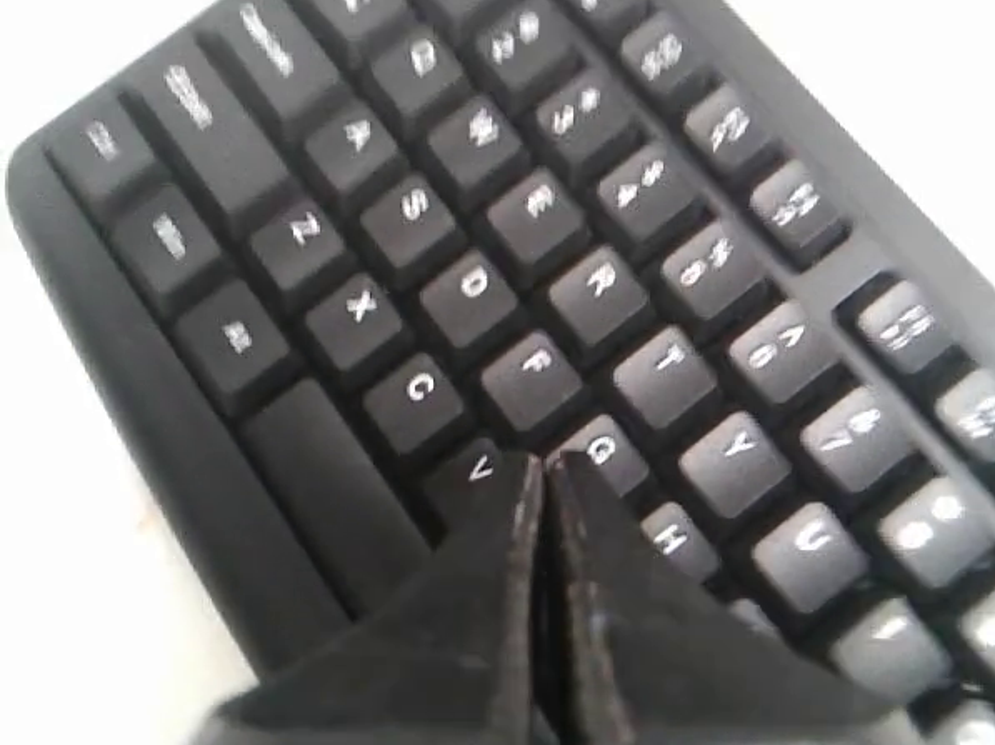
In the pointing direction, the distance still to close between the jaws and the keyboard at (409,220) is 5 cm.
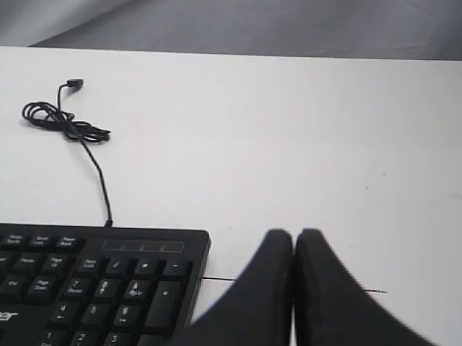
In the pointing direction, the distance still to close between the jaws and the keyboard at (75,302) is 15 cm.
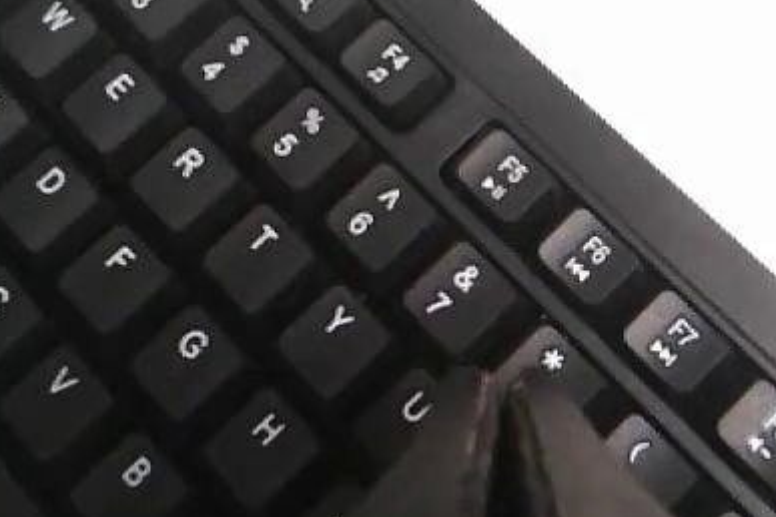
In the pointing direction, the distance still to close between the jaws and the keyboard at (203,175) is 6 cm.
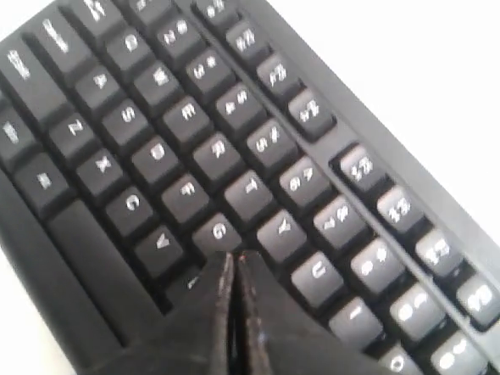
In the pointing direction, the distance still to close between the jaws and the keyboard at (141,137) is 6 cm.
